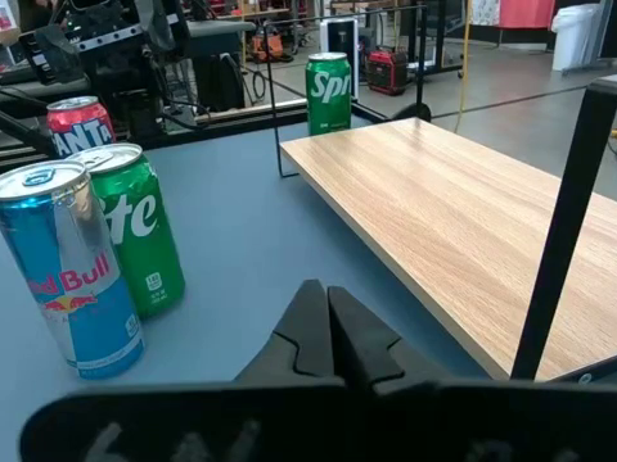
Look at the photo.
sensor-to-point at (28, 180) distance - 23 centimeters
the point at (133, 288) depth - 30 centimeters
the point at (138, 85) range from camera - 65 centimeters
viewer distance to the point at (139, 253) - 29 centimeters
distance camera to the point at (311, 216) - 44 centimeters
